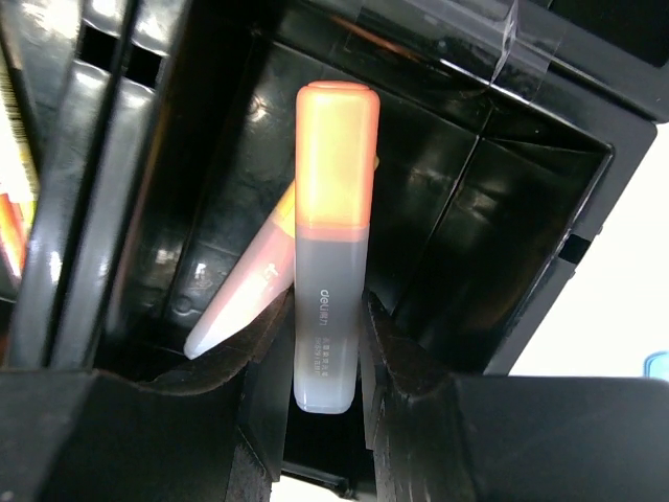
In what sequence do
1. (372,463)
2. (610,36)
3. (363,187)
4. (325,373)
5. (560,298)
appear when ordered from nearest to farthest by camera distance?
(372,463)
(363,187)
(325,373)
(610,36)
(560,298)

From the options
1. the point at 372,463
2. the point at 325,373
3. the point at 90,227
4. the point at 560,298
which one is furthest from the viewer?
the point at 560,298

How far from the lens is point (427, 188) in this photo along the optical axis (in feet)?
0.581

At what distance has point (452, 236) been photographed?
0.174m

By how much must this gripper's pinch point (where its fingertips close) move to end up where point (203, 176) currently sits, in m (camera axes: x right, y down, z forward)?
(-0.050, -0.048, 0.015)

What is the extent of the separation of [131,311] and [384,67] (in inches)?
4.57

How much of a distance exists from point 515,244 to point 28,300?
0.137 m

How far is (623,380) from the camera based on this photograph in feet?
0.109

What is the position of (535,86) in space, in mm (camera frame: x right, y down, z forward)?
(46, -38, 97)

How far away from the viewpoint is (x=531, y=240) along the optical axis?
0.404ft

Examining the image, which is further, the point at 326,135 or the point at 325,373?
the point at 325,373

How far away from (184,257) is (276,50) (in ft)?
0.309

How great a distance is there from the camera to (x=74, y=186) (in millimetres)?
94

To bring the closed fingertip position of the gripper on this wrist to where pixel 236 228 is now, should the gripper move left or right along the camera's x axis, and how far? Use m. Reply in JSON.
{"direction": "left", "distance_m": 0.040}

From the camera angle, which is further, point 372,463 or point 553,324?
point 553,324

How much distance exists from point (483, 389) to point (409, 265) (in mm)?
156

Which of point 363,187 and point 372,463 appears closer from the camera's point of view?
point 372,463

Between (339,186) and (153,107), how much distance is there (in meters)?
0.052

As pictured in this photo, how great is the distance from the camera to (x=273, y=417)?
0.096 meters

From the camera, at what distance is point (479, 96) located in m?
0.109

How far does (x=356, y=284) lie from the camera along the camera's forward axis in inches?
5.19

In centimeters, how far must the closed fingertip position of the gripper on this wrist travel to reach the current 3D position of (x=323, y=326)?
1.5

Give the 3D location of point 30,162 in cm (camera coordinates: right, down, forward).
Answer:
(-12.1, -3.3, 15.7)

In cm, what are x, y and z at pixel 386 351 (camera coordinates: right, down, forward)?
(0.9, 2.3, 8.9)

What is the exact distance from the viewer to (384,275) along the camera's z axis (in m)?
0.189

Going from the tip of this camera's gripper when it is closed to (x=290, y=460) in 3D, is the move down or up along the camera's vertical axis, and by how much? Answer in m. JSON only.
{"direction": "down", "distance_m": 0.068}

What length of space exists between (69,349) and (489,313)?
12.1cm
